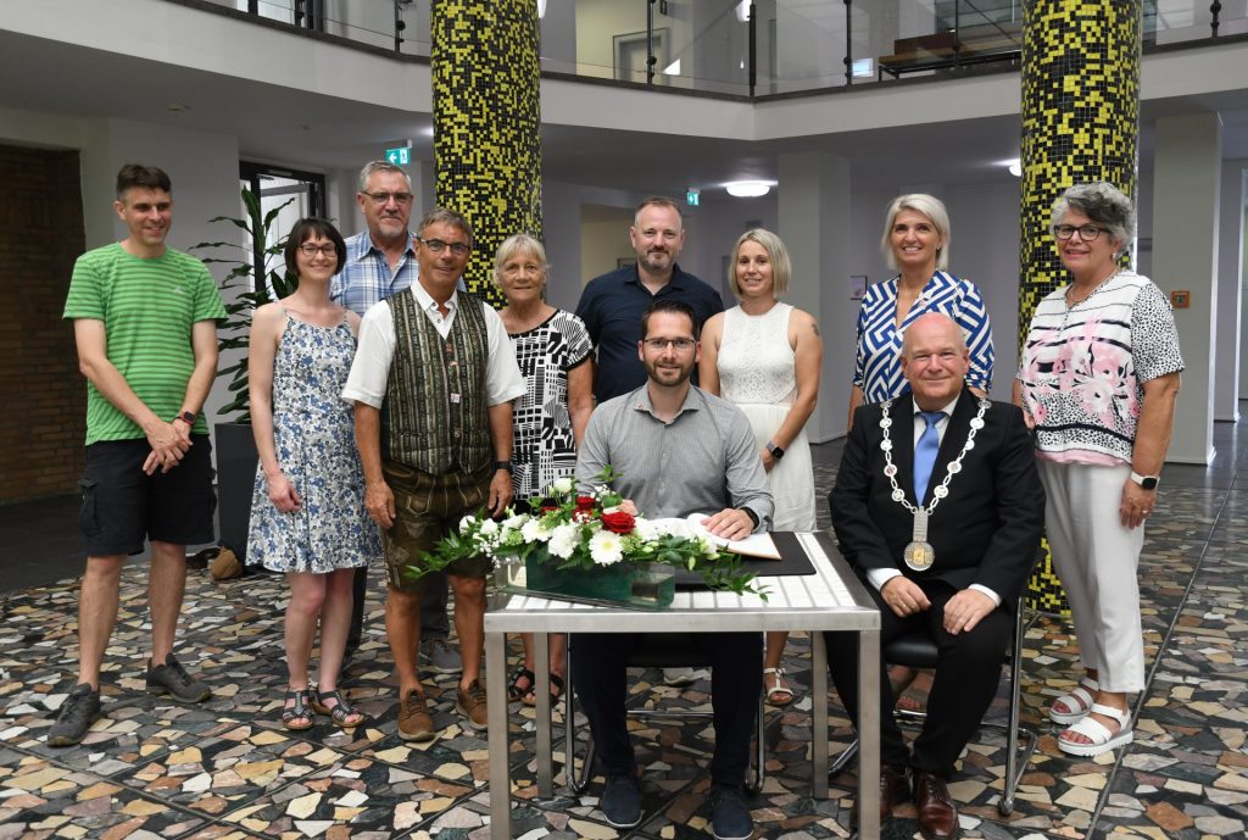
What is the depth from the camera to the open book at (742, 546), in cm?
273.6
